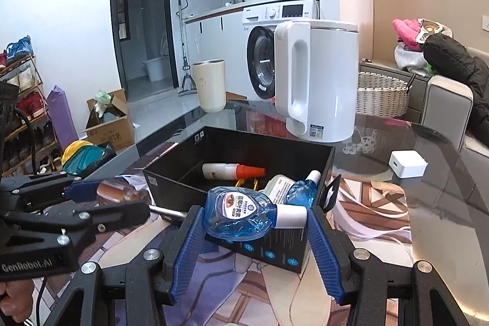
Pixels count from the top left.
To grab the white kettle at (315, 54) from the side while staying clear of the cream tumbler at (207, 74), approach from its left or right side, camera's view?

right

Would a robot be mistaken if it reported that the cream tumbler at (207, 74) appears left of the white kettle at (315, 54) in the camera image?

no

